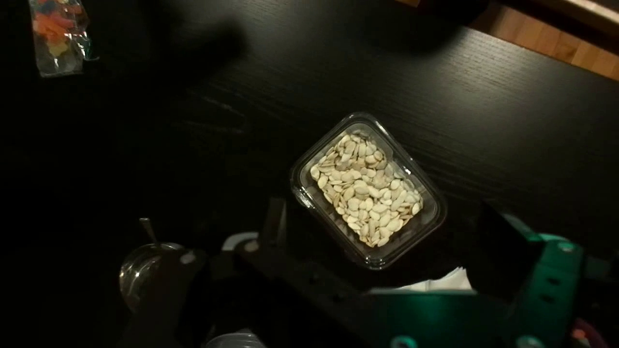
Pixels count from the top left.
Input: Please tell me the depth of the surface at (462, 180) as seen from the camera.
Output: Measured from the camera, the surface at (462, 180) is 19.7 in away.
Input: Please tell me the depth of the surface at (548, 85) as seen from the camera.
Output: Measured from the camera, the surface at (548, 85) is 18.6 in away.
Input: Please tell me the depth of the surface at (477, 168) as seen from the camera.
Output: Measured from the camera, the surface at (477, 168) is 19.5 in away.
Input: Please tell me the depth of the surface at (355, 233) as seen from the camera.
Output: Measured from the camera, the surface at (355, 233) is 19.5 in away.
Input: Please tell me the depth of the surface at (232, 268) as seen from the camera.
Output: Measured from the camera, the surface at (232, 268) is 4.4 in away.
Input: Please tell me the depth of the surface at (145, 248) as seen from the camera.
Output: Measured from the camera, the surface at (145, 248) is 20.4 in away.
